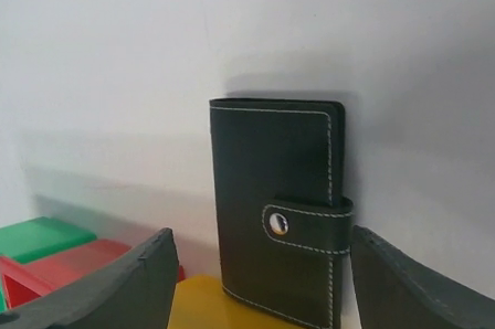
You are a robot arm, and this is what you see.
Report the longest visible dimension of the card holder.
4.1 inches
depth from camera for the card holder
7.5 inches
